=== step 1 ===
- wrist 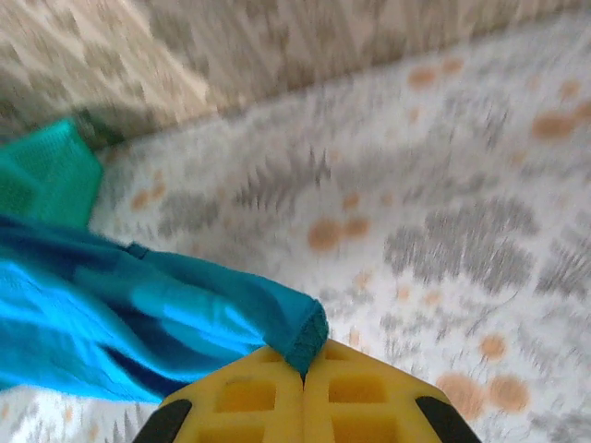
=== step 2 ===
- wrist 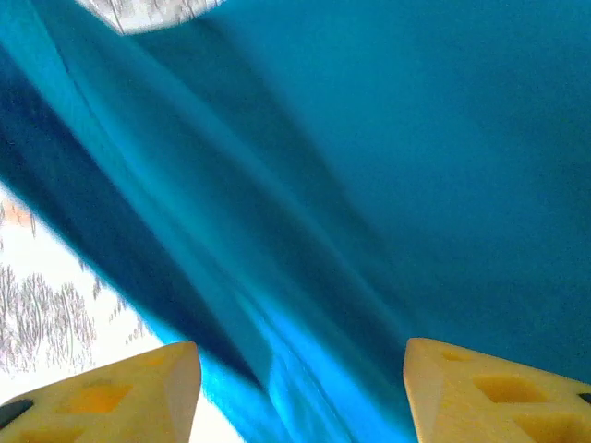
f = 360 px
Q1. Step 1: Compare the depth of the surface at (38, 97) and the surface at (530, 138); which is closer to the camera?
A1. the surface at (530, 138)

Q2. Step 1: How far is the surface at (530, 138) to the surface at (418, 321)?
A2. ~9.4 inches

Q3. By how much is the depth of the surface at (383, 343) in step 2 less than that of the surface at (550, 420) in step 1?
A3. 5.3 inches

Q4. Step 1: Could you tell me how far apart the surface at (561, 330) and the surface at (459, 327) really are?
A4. ~3.2 inches

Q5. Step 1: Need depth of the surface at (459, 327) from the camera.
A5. ~13.3 inches

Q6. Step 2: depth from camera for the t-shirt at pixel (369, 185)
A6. ~6.2 inches

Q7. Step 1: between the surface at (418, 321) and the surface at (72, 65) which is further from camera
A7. the surface at (72, 65)

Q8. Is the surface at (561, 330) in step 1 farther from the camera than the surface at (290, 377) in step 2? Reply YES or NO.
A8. YES

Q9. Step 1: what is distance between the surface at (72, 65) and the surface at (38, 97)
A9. ~5.0 inches

